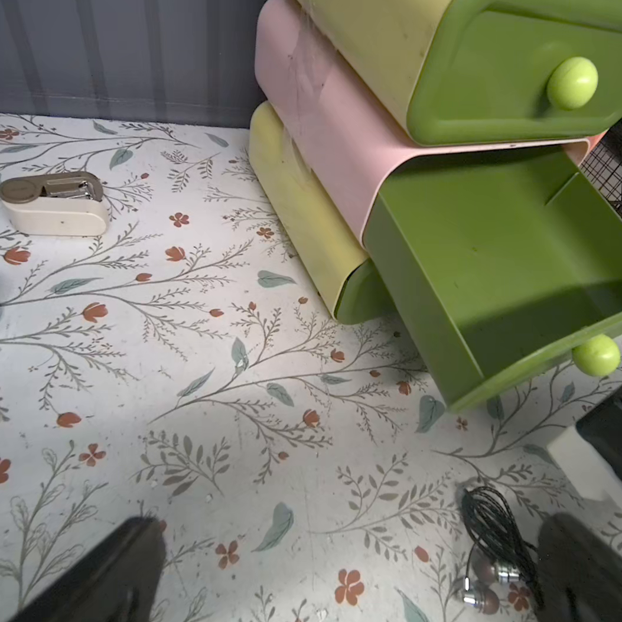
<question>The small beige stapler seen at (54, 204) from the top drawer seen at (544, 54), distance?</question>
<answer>Somewhere around 33.1 cm.</answer>
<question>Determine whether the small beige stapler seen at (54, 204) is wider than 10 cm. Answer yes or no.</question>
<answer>no</answer>
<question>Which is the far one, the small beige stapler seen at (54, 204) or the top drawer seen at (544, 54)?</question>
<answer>The small beige stapler, by depth.</answer>
